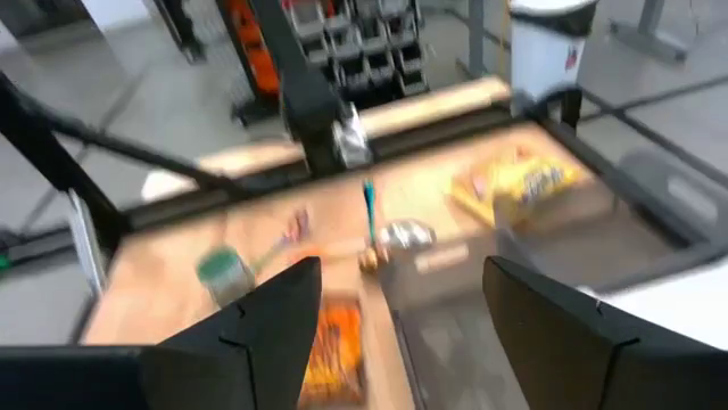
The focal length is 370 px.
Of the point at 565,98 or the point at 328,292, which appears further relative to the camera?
the point at 565,98

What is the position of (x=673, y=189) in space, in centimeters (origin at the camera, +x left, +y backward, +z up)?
(-33.3, -39.3, 2.0)

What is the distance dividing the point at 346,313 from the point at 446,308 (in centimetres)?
11.1

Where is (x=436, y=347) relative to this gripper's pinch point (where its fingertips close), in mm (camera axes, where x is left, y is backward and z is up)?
(-62, -269, -125)

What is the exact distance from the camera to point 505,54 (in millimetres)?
2685

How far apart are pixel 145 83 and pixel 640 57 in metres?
4.345

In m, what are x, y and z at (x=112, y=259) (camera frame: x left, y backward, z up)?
(0.411, -0.592, -0.083)

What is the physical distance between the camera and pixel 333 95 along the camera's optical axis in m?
0.543

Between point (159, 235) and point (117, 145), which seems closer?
point (117, 145)

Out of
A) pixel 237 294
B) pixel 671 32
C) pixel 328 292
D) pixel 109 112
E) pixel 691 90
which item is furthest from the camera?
pixel 109 112

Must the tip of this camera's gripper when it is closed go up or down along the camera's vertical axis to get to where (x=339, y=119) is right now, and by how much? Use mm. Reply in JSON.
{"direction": "up", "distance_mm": 155}

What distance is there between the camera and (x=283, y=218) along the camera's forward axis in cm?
58.0

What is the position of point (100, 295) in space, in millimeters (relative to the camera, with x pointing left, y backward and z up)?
(389, -535, -129)

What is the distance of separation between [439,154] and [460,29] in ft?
10.355

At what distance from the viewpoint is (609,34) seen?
2.753 meters

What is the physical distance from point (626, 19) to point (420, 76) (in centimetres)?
177.1

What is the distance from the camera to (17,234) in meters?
0.648

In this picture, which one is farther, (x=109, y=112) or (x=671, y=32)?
(x=109, y=112)

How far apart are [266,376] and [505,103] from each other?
0.680 meters

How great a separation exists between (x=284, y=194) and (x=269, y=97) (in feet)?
7.458

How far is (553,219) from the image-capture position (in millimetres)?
471

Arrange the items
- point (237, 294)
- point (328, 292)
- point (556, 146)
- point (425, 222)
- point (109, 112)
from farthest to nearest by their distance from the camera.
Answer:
point (109, 112), point (556, 146), point (425, 222), point (328, 292), point (237, 294)

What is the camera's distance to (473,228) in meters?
0.486

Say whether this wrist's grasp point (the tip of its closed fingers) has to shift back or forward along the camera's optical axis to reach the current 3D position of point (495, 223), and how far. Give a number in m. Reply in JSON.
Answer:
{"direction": "forward", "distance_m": 0.302}

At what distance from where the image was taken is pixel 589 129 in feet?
6.446

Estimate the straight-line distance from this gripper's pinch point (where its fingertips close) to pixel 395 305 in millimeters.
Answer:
329

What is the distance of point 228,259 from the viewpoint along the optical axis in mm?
379
